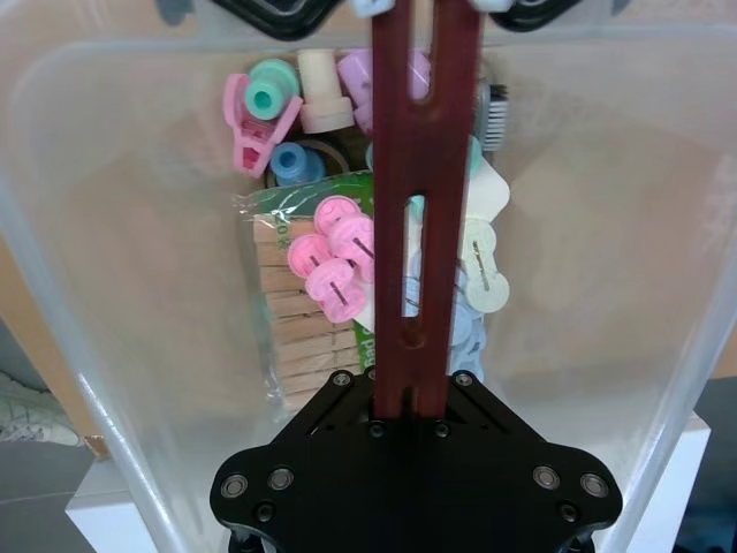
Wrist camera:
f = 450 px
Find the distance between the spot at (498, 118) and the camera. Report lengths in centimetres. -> Approximately 23.5 cm
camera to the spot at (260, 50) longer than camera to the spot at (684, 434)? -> No
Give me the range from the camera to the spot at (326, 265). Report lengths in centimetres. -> Approximately 21.5 cm
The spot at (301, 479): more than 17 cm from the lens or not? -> No
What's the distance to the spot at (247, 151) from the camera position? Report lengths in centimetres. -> Approximately 22.9 cm
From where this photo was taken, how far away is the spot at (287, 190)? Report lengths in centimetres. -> Approximately 23.2 cm
